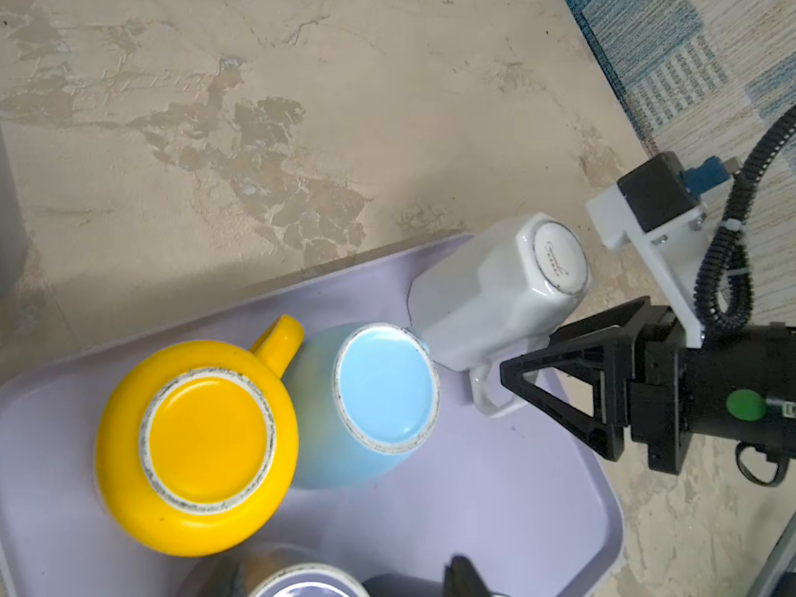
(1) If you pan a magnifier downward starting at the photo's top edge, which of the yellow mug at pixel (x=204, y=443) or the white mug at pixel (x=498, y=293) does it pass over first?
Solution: The white mug.
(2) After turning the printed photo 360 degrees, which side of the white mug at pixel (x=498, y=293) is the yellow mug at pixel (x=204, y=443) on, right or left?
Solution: Left.
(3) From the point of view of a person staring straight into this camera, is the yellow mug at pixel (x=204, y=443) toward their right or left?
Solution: Right.
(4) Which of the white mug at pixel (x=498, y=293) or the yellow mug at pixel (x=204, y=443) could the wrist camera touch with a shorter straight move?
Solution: The yellow mug.
